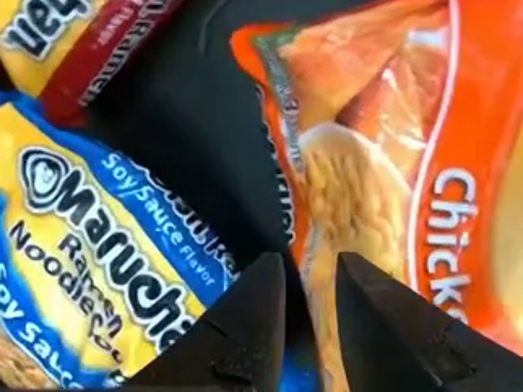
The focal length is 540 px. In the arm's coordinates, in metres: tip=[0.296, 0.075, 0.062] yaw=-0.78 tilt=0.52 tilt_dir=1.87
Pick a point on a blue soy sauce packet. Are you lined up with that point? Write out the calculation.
Blue soy sauce packet: pixel (86, 267)
Going straight down, the gripper lands at: (367, 251)
Gap right in the image ≈ -0.083 m
Gap up in the image ≈ -0.011 m
Image right, in the arm's axes = (cos(yaw), sin(yaw)) = (cos(-0.78), sin(-0.78)) = (0.711, -0.703)
Image up, in the arm's axes = (-sin(yaw), cos(yaw)) = (0.703, 0.711)
Move = gap right · image right + gap up · image up = -0.083 · (0.711, -0.703) + (-0.011) · (0.703, 0.711) = (-0.067, 0.051) m
New position = tip + move = (0.296, 0.075) + (-0.067, 0.051) = (0.229, 0.126) m
Length of the move = √((-0.067)² + 0.051²) = 0.084 m
Lined up (within 0.02 m)? 0.084 ≥ 0.02, so no
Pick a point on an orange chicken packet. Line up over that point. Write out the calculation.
Orange chicken packet: pixel (517, 169)
Going straight down, the gripper lands at: (367, 251)
Gap right in the image ≈ 0.034 m
Gap up in the image ≈ 0.022 m
Image right, in the arm's axes = (cos(yaw), sin(yaw)) = (cos(-0.78), sin(-0.78)) = (0.711, -0.703)
Image up, in the arm's axes = (-sin(yaw), cos(yaw)) = (0.703, 0.711)
Move = gap right · image right + gap up · image up = 0.034 · (0.711, -0.703) + 0.022 · (0.703, 0.711) = (0.040, -0.008) m
New position = tip + move = (0.296, 0.075) + (0.040, -0.008) = (0.336, 0.067) m
Length of the move = √(0.040² + (-0.008)²) = 0.041 m
Lined up before the move (within 0.02 m)? 0.041 ≥ 0.02, so no
